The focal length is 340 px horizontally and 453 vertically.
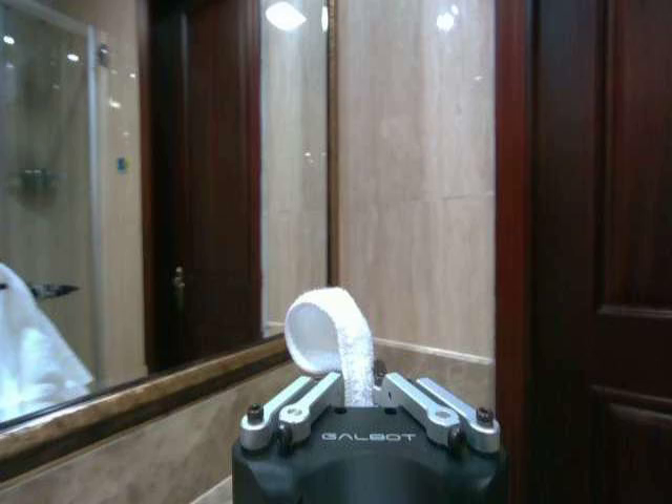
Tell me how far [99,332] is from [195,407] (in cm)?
155.5

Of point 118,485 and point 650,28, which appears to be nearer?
point 118,485

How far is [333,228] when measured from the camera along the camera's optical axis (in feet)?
2.868

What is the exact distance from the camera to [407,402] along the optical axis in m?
0.150

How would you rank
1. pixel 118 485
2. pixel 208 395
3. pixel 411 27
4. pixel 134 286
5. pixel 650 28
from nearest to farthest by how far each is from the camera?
pixel 118 485, pixel 208 395, pixel 650 28, pixel 411 27, pixel 134 286

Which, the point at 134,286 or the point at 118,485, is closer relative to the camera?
the point at 118,485

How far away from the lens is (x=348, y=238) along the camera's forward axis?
0.998 metres

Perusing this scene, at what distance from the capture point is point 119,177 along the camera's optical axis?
1.721 m

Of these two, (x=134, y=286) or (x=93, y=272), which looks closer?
(x=134, y=286)

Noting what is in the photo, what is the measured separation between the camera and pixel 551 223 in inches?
31.26

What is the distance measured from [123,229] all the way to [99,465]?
4.893 feet

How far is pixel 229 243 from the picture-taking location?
1.410 m

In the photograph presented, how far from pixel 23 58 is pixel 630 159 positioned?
255.9 centimetres

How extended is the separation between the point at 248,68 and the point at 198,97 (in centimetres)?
42.4

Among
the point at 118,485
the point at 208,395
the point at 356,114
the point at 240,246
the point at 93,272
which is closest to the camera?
the point at 118,485

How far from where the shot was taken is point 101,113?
179.1 centimetres

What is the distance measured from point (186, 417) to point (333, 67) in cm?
70.7

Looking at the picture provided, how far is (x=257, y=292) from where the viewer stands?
3.886ft

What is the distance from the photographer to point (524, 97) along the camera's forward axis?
28.74 inches

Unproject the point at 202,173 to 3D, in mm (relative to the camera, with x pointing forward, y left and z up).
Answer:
(1504, 604, 274)

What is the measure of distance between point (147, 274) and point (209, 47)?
31.93 inches

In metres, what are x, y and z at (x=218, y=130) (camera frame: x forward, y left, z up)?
(1.443, 0.509, 0.400)

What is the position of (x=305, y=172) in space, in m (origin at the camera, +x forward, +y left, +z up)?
(1.102, 0.109, 0.203)
